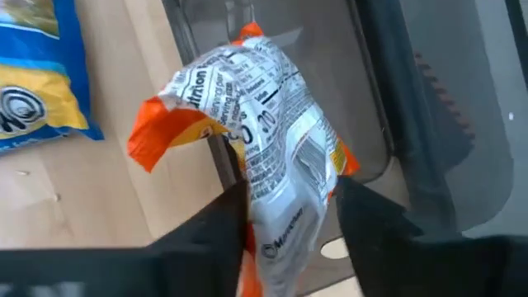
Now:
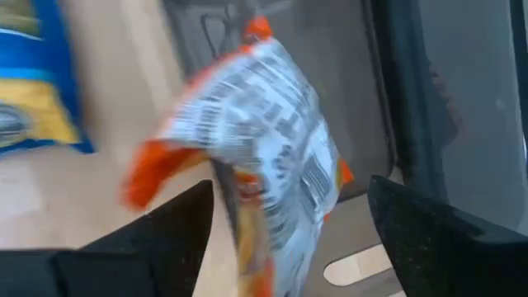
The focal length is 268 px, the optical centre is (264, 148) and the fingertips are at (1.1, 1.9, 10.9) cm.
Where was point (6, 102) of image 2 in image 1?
[24, 90]
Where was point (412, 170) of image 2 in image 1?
[409, 157]
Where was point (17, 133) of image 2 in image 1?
[36, 120]
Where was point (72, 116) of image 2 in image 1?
[81, 105]
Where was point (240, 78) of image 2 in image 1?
[230, 54]
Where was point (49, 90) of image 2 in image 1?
[62, 80]
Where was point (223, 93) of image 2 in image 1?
[211, 62]
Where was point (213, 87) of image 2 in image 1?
[204, 60]
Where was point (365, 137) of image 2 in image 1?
[362, 128]
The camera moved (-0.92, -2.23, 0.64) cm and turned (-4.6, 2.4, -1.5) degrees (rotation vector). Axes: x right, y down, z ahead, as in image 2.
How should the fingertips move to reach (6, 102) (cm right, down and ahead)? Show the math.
Same point in image 1: (24, 90)
Lens distortion: small
Corrected for the turn = (24, 90) rotated by (4.6, -2.4, 1.5) degrees = (-1, 57)
Disparity in y = 57 - 102 = -45 px
Pixels from centre = 57 - 148 = -91 px
Depth = (focal length * move down - pixels from centre * move ahead) / disparity = (268 * (-2.23) - (-91) * 0.64) / (-45) = (-597.64 - (-58.24)) / (-45) = -539.4 / (-45) = 12.0 cm
Right of the camera ~ -11.7 cm
Down from the camera ~ -2.1 cm
Offset = (right, down, depth) - fingertips = (-11.7, -2.1, 12.0) - (1.1, 1.9, 10.9) = (-12.8, -4.0, 1.1) cm
Would the fingertips close on that exact spot? no
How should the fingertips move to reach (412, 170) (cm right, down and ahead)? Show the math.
Same point in image 1: (409, 157)
Lens distortion: small
Corrected for the turn = (409, 157) rotated by (4.6, -2.4, 1.5) degrees = (395, 139)
Disparity in y = 139 - 170 = -31 px
Pixels from centre = 139 - 148 = -9 px
Depth = (focal length * move down - pixels from centre * move ahead) / disparity = (268 * (-2.23) - (-9) * 0.64) / (-31) = (-597.64 - (-5.76)) / (-31) = -591.88 / (-31) = 19.1 cm
Right of the camera ~ 10.7 cm
Down from the camera ~ 1.6 cm
Offset = (right, down, depth) - fingertips = (10.7, 1.6, 19.1) - (1.1, 1.9, 10.9) = (9.6, -0.3, 8.2) cm
Would the fingertips close on that exact spot? no
